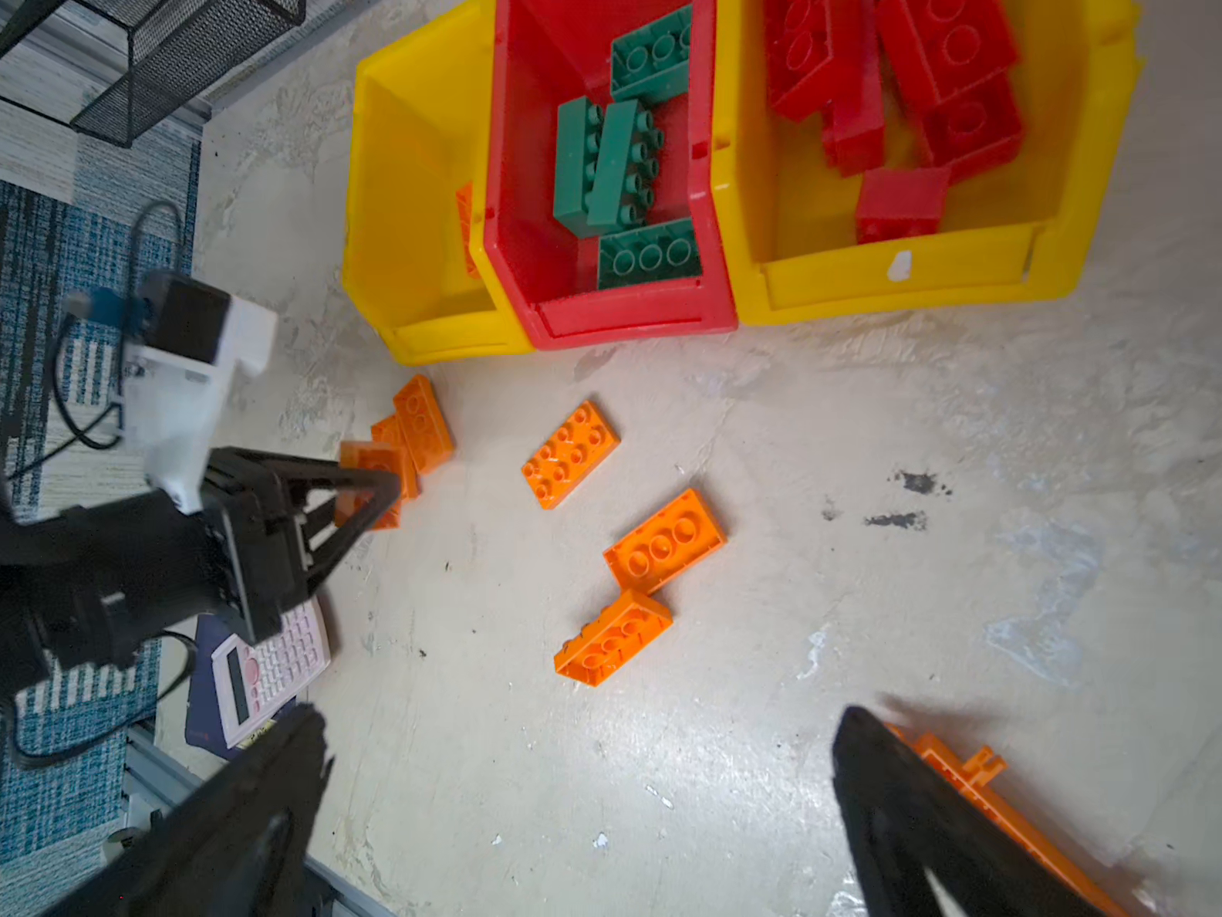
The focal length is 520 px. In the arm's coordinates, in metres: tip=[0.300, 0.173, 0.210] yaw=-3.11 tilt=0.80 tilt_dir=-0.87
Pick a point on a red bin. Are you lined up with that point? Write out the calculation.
Red bin: at (632, 323)
Going straight down, the gripper lands at: (786, 605)
Offset right in the image ≈ -0.061 m
Offset up in the image ≈ 0.135 m
Image right, in the arm's axes = (cos(yaw), sin(yaw)) = (cos(-3.11), sin(-3.11)) = (-1.000, -0.032)
Image up, in the arm's axes = (-sin(yaw), cos(yaw)) = (0.032, -1.000)
Move = offset right × image right + offset up × image up = -0.061 × (-1.000, -0.032) + 0.135 × (0.032, -1.000) = (0.065, -0.133) m
Target = tip + move = (0.300, 0.173) + (0.065, -0.133) = (0.365, 0.040) m
Length of the move = √(0.065² + (-0.133)²) = 0.148 m
Lined up (within 0.02 m)? 0.148 ≥ 0.02, so no
